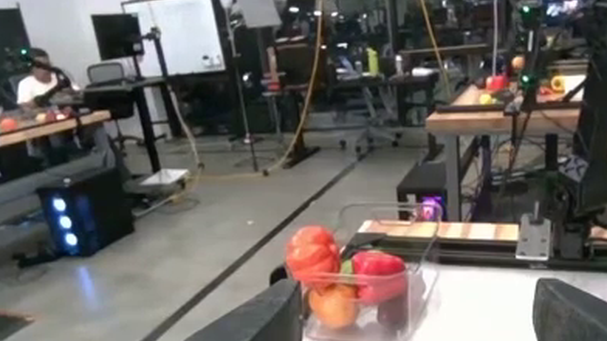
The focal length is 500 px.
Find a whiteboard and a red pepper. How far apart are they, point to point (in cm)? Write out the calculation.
Whiteboard: pixel (183, 13), depth ≈ 445.2 cm
Red pepper: pixel (378, 267), depth ≈ 67.9 cm
Difference across the image ≈ 253.8 cm
Depth difference = 445.2 - 67.9 = 377.3 cm
Total distance = sqrt(difference across the image^2 + depth difference^2) = sqrt(253.8^2 + 377.3^2) = 454.7 cm
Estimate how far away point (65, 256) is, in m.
3.287
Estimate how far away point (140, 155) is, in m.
4.816
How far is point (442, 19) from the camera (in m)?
4.483
